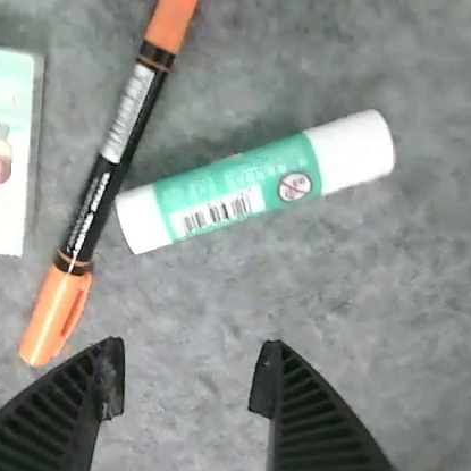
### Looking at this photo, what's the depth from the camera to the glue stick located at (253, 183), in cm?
About 14.8 centimeters

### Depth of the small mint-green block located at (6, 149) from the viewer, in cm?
About 14.7 centimeters

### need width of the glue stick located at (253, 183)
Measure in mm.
About 18 millimeters

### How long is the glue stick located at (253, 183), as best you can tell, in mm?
About 81 millimeters

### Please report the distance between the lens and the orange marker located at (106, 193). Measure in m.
About 0.161 meters

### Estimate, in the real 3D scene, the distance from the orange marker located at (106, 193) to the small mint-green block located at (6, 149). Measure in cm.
About 3.2 centimeters

